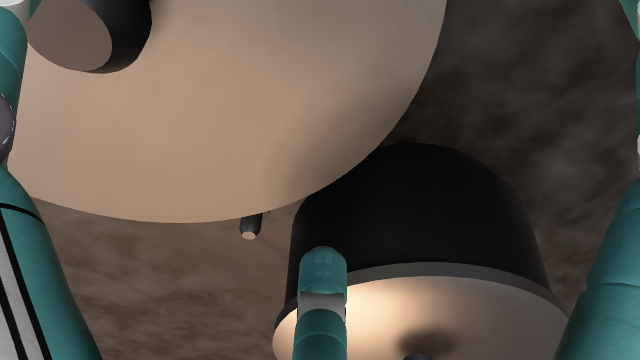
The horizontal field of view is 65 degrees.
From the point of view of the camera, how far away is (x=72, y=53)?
0.208m

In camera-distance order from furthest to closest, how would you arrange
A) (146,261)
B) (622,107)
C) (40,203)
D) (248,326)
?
(248,326) > (146,261) > (40,203) > (622,107)

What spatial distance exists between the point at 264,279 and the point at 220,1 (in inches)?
12.08

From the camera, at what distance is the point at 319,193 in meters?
0.325

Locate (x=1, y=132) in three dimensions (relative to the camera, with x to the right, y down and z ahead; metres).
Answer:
(-0.039, -0.006, 0.061)

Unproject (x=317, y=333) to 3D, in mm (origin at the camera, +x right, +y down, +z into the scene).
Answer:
(-1, 42, 135)

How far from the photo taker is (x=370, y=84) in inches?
9.52

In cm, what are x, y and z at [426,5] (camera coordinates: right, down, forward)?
(4.5, -7.3, 21.1)

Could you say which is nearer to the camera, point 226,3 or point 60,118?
point 226,3

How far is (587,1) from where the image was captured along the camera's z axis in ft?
0.838

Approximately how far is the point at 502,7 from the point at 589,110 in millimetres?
97

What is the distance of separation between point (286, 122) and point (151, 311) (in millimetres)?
351

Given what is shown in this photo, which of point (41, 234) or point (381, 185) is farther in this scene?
point (381, 185)

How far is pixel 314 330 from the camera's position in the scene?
0.136m

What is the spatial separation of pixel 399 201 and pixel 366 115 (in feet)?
0.188

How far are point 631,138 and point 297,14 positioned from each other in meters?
0.239

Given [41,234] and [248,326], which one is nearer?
[41,234]

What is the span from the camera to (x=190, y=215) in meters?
0.324

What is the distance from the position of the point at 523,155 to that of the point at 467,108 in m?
0.060

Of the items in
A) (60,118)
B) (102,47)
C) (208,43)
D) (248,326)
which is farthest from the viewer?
(248,326)

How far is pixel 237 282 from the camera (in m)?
0.475

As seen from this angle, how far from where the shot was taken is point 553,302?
261mm

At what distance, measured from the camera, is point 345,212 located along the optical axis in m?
0.295
